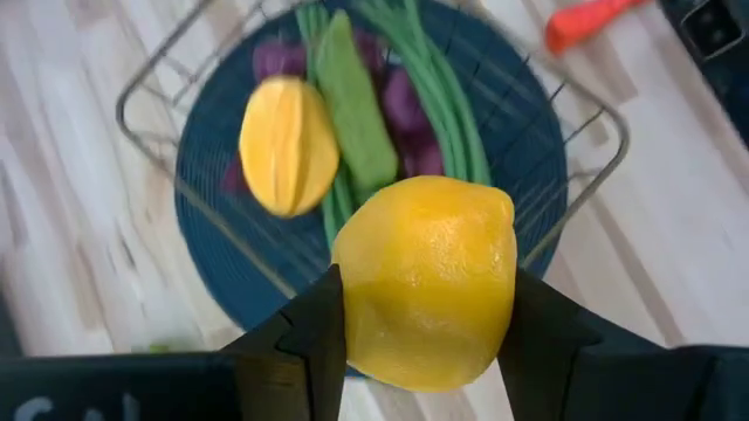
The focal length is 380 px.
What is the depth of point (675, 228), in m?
0.34
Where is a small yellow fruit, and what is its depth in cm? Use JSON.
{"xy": [425, 249], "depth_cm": 8.4}
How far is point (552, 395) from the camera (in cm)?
6.8
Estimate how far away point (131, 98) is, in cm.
40.6
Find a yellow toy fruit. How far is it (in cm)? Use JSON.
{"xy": [289, 156], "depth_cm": 26.4}
